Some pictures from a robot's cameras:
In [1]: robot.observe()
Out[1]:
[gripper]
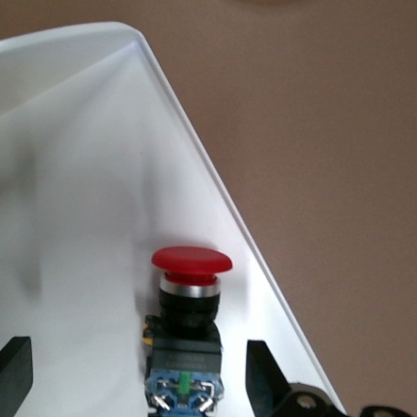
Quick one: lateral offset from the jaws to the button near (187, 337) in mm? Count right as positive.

+20

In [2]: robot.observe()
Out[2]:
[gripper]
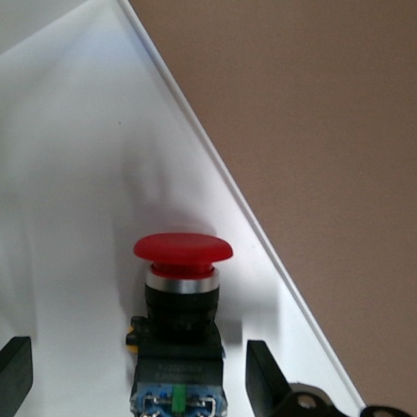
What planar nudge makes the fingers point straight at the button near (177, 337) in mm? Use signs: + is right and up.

[+15, +16]

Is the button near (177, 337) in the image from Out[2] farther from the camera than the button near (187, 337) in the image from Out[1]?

Nope.

